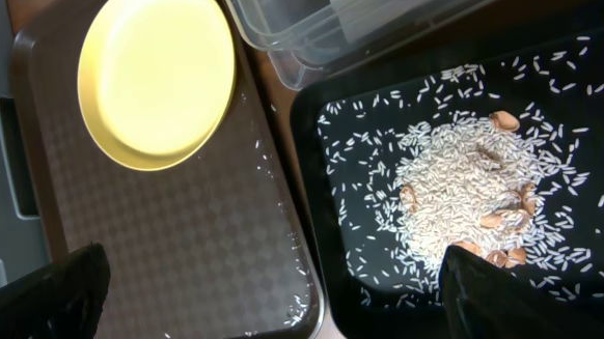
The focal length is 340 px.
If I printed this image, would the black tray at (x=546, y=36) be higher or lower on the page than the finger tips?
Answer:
The black tray at (x=546, y=36) is higher in the image.
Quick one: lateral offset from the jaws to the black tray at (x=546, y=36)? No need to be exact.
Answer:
Roughly 18 cm right for the black tray at (x=546, y=36).
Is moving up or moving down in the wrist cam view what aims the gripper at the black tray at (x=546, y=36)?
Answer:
Camera frame says up.
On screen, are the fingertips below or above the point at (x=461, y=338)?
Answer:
In the image, the fingertips are above the point at (x=461, y=338).
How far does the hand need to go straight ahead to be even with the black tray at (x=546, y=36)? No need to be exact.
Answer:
About 16 cm, forward only.
